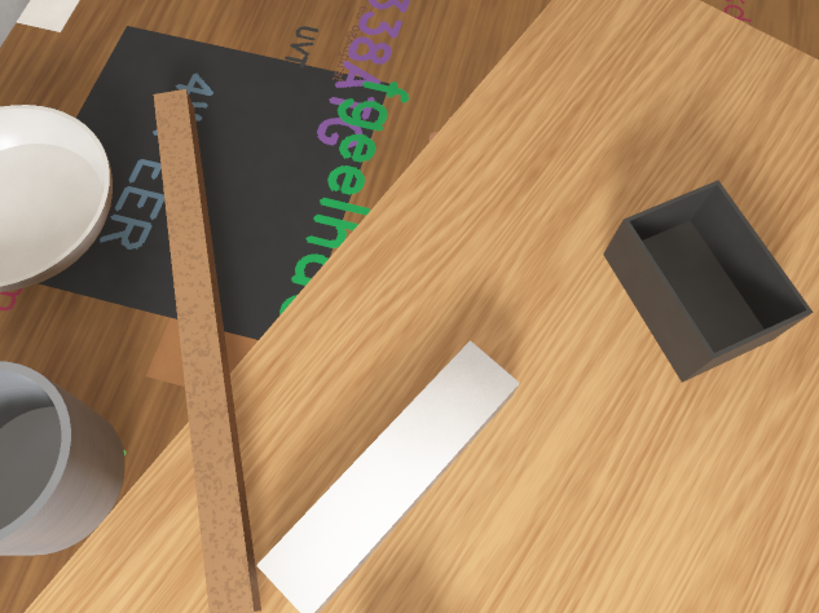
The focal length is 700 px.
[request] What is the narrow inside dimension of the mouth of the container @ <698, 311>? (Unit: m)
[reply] 0.050 metres
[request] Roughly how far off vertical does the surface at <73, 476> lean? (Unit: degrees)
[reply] 1 degree
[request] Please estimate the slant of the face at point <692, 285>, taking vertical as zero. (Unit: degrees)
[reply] 90 degrees
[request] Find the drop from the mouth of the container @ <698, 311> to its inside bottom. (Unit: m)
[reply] 0.036 metres
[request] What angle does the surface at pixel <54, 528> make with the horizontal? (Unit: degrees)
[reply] 88 degrees
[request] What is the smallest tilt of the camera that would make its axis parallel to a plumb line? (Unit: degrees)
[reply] 22 degrees
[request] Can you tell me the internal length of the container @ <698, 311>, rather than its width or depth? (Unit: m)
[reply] 0.073 metres
